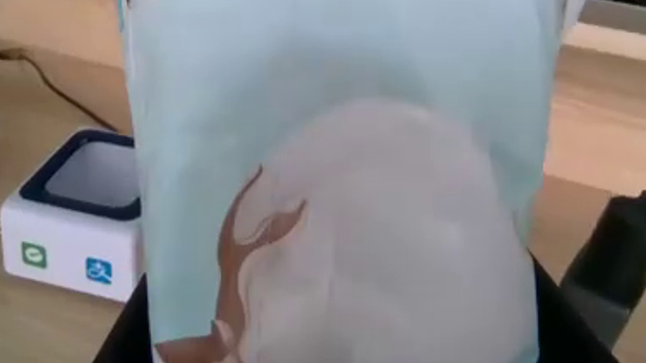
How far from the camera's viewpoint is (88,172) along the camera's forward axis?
38.5 centimetres

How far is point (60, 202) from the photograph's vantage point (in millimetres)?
352

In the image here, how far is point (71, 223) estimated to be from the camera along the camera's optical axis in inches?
13.35

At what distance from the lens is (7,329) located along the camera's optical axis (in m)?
0.355

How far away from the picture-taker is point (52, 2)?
650 millimetres

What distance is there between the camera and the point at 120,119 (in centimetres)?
64.1

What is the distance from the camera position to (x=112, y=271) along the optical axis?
0.347m

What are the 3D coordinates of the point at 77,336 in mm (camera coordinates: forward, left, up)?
(358, 163, -103)

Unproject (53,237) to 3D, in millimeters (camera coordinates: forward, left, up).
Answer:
(344, 171, -35)

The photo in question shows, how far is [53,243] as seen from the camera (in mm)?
346

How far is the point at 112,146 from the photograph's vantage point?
414mm
